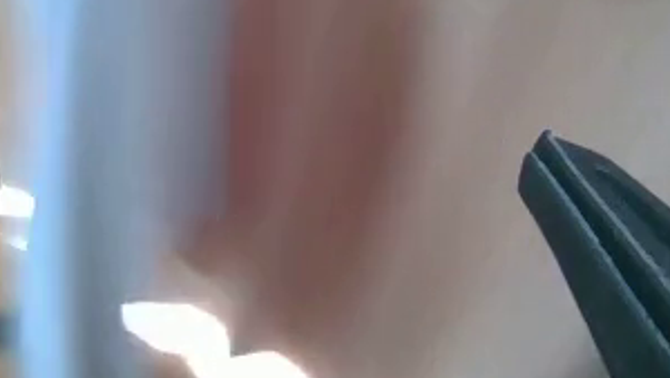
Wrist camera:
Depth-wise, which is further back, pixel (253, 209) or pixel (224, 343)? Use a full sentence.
Between pixel (253, 209) and pixel (224, 343), the greater distance from the camera belongs to pixel (224, 343).
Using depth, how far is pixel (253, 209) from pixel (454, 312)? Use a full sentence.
The direct distance between pixel (253, 209) and pixel (454, 312) works out to 28.7 cm.
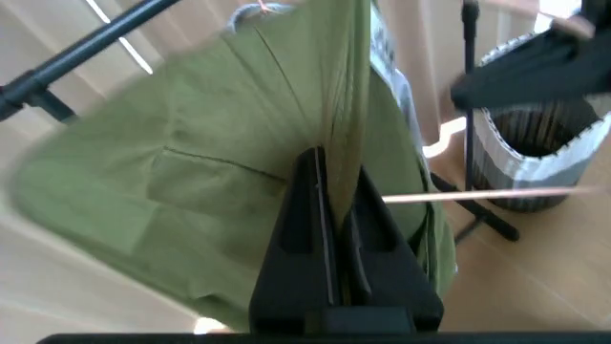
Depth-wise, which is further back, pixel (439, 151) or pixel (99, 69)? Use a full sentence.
Between pixel (439, 151) and pixel (99, 69), the greater distance from the camera belongs to pixel (439, 151).
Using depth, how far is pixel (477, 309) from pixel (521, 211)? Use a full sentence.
The direct distance between pixel (477, 309) and pixel (521, 211) works out to 40.0 cm.
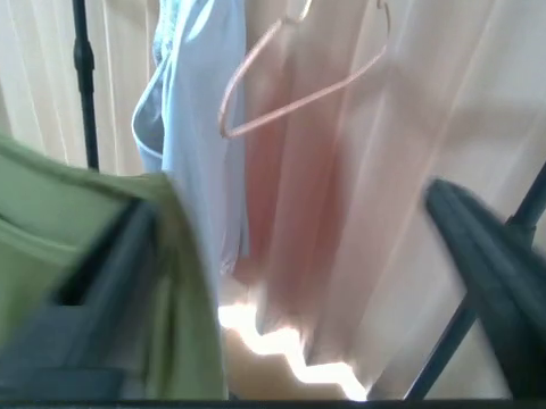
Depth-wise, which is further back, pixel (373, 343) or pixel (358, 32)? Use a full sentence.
Between pixel (373, 343) and pixel (358, 32), the greater distance from the camera belongs to pixel (373, 343).
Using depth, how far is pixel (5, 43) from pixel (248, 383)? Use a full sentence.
The direct distance between pixel (5, 43) and pixel (248, 383) works out to 124.0 cm.
